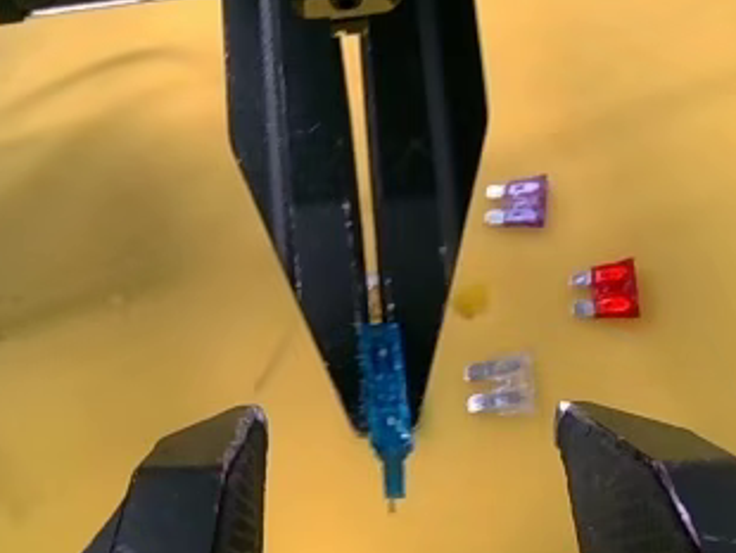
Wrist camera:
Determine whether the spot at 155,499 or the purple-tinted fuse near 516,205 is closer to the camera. spot at 155,499
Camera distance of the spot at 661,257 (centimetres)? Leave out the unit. 27.5
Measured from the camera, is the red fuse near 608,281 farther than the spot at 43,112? no
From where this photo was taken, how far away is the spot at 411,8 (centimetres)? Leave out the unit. 12.5
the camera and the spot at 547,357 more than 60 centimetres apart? no
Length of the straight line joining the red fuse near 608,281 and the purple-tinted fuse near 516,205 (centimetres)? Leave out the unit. 4.2
